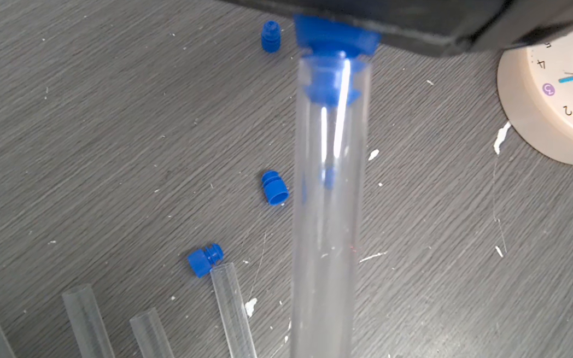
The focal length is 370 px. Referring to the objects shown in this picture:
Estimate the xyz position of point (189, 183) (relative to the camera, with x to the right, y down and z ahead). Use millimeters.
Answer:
(-66, 3, 261)

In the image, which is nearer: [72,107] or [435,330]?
[435,330]

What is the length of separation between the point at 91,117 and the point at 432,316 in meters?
0.273

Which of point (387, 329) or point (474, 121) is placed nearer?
point (387, 329)

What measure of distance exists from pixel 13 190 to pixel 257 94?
0.175m

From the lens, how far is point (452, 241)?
0.862 feet

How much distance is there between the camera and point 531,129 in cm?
28.4

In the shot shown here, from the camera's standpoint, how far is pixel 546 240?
269 mm

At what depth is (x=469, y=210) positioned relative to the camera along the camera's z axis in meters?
0.272

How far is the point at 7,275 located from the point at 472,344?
0.304 m

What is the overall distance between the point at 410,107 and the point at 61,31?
0.898 ft

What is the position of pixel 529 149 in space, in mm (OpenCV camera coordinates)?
(201, -22, 293)

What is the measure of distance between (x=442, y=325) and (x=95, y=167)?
259mm

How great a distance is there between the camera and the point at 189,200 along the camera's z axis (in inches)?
10.12

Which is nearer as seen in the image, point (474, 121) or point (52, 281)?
point (52, 281)

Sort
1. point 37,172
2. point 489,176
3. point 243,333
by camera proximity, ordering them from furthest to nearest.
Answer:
point 489,176 → point 37,172 → point 243,333

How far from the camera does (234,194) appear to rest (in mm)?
261

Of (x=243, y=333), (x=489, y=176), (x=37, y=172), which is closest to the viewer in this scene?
(x=243, y=333)

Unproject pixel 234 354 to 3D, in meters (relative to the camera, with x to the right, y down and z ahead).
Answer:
(-0.031, 0.103, 0.227)

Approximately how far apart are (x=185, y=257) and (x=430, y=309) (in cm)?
17.1

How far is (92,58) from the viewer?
0.937ft

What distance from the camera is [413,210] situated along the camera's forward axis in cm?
26.8

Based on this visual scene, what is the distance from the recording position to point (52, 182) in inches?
9.98
